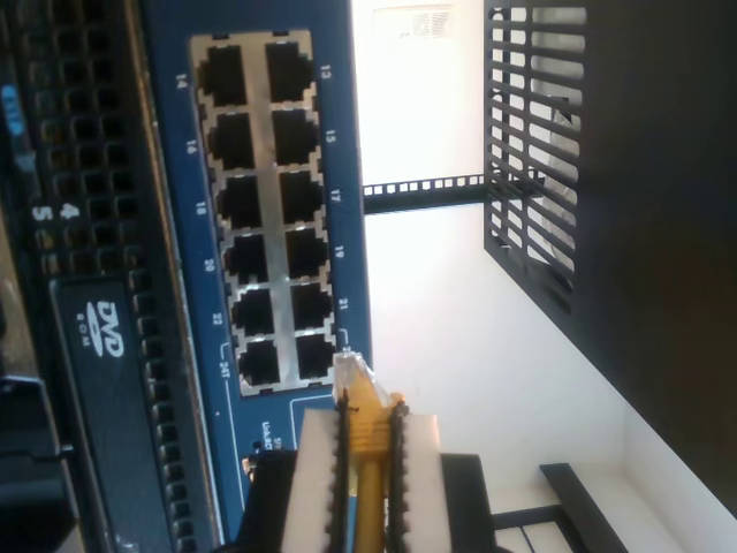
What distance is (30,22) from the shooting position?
131 mm

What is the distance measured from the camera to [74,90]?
0.444 feet

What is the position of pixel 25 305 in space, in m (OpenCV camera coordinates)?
(-0.073, 0.007, 0.148)

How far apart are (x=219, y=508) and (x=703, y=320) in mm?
211

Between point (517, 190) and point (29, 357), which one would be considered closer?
point (29, 357)

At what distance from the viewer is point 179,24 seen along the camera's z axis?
14.3 cm

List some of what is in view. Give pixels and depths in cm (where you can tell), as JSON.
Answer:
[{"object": "DVD drive", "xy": [109, 324], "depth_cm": 15.3}, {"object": "yellow cable", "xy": [366, 462]}]

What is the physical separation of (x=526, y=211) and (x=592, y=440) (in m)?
2.65

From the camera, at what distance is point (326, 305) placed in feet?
0.56

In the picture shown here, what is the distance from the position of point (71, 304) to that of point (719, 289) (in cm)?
23.9

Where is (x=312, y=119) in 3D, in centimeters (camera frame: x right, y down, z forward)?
(-1.4, -3.4, 15.5)

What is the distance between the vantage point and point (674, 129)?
0.30 metres

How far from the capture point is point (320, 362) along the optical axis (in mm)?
176

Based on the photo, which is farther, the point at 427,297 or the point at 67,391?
the point at 427,297

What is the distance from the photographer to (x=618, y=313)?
0.37 meters

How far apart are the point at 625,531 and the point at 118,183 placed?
3.30m

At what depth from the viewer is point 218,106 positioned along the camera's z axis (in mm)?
150

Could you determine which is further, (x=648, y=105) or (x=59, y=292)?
(x=648, y=105)
